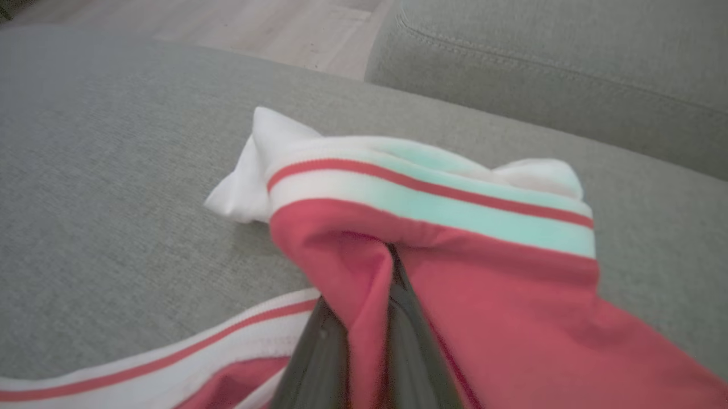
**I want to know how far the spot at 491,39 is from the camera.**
about 0.24 m

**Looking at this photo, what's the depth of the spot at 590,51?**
about 0.22 m

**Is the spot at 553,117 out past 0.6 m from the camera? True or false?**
false

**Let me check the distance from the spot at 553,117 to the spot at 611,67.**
about 0.05 m

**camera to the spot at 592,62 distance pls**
about 0.22 m

